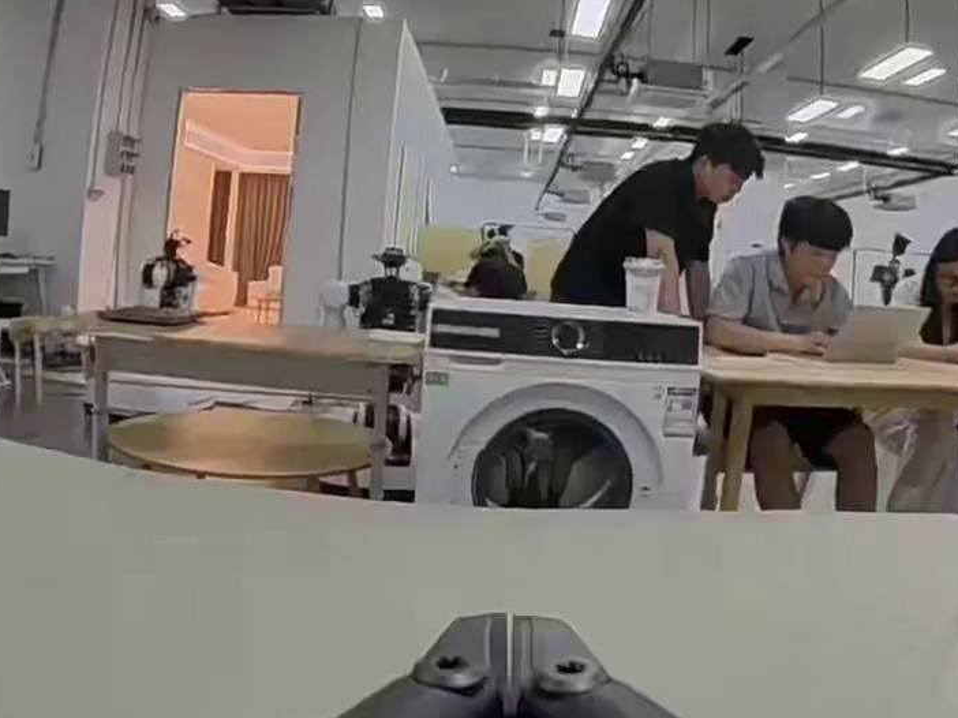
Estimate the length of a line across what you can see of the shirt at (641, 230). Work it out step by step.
Real span ≈ 53.8 cm
Edge pixels: (554, 278), (701, 198)
Span in the image = √((701 − 554)² + (278 − 198)²) = 167 px
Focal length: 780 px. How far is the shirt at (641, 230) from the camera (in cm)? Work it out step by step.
Depth = focal length × real span ÷ span in the image = 780 × 53.8 ÷ 167 = 251.3 cm
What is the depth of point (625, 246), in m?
2.395
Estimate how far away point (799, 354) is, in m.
2.164
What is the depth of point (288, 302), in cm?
655.3
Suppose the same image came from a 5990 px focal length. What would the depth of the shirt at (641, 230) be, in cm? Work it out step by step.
Depth = focal length × real span ÷ span in the image = 5990 × 53.8 ÷ 167 = 1929.7 cm
